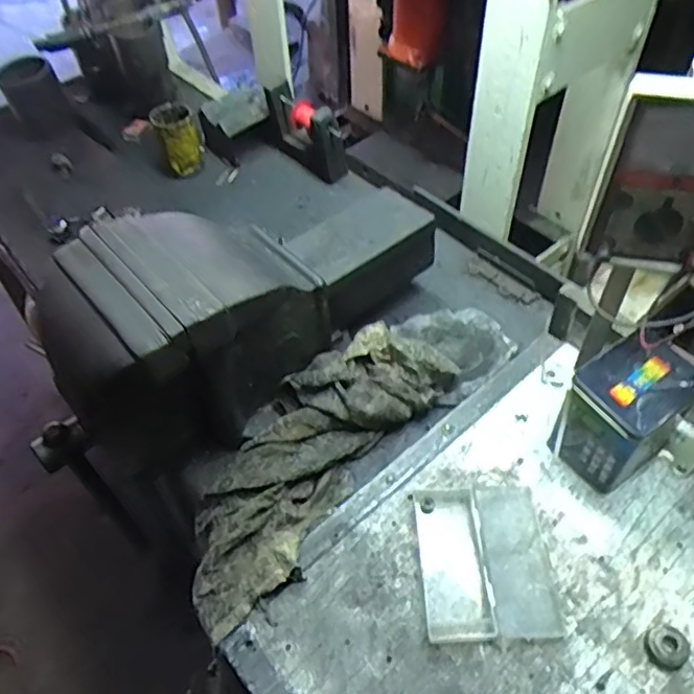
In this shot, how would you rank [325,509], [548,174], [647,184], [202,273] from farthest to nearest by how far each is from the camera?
1. [548,174]
2. [325,509]
3. [202,273]
4. [647,184]

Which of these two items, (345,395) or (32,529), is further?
(32,529)

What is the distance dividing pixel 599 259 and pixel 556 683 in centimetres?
41.4

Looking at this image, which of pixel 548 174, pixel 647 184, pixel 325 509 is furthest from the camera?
pixel 548 174

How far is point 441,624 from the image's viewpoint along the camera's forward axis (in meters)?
0.621

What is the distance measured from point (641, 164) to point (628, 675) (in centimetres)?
48.2

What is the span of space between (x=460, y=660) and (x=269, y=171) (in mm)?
890

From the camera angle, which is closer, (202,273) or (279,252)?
(202,273)

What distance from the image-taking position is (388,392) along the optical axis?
77.6 centimetres

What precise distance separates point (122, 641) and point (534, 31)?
5.091 feet

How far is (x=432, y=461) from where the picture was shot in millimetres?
749

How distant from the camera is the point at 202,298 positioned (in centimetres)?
58.8

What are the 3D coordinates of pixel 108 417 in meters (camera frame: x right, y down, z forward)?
(-0.258, 0.076, 0.657)

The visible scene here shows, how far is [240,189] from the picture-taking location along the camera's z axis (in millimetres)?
1166

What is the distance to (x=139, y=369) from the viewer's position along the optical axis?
580mm

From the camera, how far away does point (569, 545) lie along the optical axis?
67.3 cm

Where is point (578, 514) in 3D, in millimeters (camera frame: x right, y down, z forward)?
(266, 193, 697)

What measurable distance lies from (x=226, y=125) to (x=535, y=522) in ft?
2.870

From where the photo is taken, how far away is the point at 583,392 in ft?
2.120

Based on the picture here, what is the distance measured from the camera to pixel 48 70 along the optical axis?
1.225 m

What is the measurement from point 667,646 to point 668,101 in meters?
0.502

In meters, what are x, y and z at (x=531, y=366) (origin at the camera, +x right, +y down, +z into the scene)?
(0.254, 0.027, 0.836)
